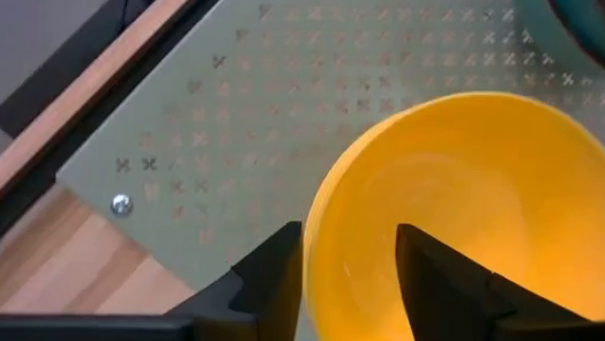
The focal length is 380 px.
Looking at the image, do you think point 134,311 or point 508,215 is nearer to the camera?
point 508,215

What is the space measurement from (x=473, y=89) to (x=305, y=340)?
154mm

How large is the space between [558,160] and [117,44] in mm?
333

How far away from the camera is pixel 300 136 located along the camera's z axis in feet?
0.628

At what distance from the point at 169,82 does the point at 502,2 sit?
6.94 inches

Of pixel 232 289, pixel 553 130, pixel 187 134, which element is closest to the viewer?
pixel 232 289

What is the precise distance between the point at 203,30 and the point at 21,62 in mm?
1195

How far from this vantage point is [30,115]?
25.63 inches

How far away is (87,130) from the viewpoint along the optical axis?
12.56 inches

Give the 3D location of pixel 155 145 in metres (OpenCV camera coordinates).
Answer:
(-0.071, -0.012, 0.184)

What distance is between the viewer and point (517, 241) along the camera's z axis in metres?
0.147

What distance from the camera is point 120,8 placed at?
2.146 ft

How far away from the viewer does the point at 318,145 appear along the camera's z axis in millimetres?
191

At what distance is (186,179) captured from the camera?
186 millimetres

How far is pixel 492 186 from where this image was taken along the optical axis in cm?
14.7

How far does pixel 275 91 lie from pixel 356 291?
0.104 meters

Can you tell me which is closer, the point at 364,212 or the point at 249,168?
the point at 364,212

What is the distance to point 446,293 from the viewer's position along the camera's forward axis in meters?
0.073

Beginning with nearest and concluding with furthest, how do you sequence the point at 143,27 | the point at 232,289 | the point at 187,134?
the point at 232,289
the point at 187,134
the point at 143,27

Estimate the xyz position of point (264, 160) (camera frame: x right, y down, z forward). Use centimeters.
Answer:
(-1.9, -0.5, 19.0)

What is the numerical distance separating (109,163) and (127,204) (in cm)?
2.1

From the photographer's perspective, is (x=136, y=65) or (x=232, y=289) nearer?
(x=232, y=289)

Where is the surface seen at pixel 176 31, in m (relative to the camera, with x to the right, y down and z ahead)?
(-0.108, -0.119, 0.329)
